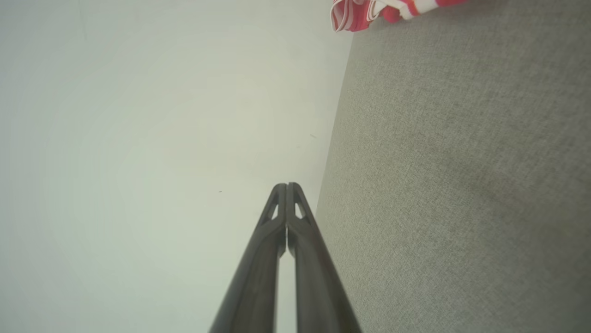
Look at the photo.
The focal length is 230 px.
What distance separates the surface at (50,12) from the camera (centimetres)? Estimated at 33.8 cm.
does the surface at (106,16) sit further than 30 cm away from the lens yep
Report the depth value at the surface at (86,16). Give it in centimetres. Around 36.6 cm.
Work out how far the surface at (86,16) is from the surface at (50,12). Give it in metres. Estimated: 0.050 m.
